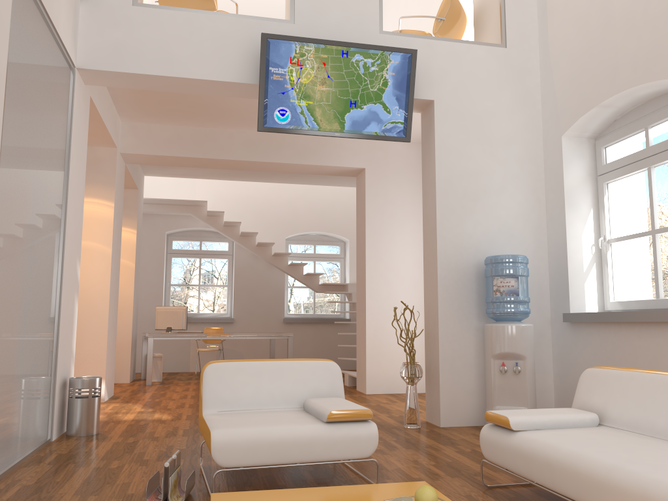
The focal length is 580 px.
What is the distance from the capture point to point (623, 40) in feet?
15.0

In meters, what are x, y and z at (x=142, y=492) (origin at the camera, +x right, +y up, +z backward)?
(-1.02, -1.29, -3.08)

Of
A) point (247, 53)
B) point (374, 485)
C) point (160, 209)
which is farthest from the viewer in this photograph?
point (160, 209)

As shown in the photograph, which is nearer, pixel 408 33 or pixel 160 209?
pixel 408 33

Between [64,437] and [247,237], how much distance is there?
6.35m

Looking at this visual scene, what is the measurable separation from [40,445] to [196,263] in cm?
911

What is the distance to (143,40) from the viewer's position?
4933 mm

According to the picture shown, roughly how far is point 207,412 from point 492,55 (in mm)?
4279

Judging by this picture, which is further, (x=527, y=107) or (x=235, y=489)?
(x=527, y=107)

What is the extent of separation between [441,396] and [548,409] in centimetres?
198

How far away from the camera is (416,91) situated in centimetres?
542

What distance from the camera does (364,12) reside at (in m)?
5.41

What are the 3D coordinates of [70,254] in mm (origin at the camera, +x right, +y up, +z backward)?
(-2180, -30, -4780)

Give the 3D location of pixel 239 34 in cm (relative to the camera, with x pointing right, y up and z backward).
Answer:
(-83, 191, -512)

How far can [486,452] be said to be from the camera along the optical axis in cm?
313

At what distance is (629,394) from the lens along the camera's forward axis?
298 cm

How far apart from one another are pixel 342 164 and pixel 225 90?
2768 millimetres

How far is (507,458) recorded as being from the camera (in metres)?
2.92

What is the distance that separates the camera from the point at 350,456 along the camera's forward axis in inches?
123

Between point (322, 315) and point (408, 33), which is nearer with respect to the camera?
point (408, 33)

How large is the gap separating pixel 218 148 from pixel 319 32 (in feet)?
8.61

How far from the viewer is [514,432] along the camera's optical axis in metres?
2.95

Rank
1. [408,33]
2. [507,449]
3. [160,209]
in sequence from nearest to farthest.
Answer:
[507,449], [408,33], [160,209]
